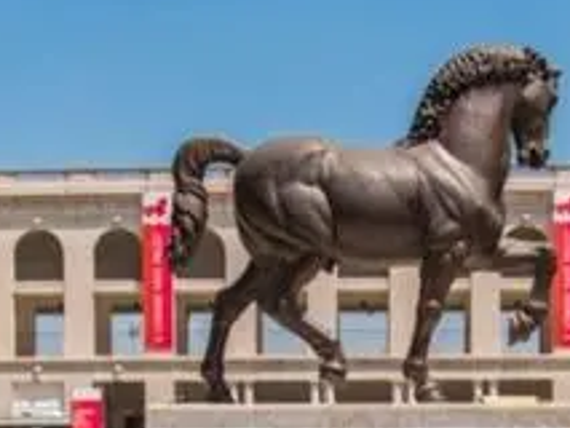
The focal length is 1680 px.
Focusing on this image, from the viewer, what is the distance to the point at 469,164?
68.4 feet

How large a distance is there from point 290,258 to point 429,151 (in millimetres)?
2209

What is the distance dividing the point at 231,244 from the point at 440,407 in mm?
42396

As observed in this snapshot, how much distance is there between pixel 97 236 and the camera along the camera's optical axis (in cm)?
6360

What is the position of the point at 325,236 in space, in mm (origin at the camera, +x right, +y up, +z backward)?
(494, -280, -20692)

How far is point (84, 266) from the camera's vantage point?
6338cm

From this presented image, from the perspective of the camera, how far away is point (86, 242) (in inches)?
2501

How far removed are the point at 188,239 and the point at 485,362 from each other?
40.7 m

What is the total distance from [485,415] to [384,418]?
1332 millimetres

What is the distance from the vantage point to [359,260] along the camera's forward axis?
21.2m

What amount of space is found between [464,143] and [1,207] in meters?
45.3

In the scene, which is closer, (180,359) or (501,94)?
(501,94)

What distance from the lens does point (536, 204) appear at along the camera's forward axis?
207 ft

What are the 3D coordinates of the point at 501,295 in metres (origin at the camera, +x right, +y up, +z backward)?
(8.10, -3.04, -62.57)

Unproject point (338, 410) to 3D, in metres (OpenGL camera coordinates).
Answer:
(0.69, -2.53, -21.59)

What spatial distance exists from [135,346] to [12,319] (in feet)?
15.6

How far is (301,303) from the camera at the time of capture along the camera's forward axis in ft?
71.3

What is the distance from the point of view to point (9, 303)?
63.9m

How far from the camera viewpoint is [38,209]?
2520 inches
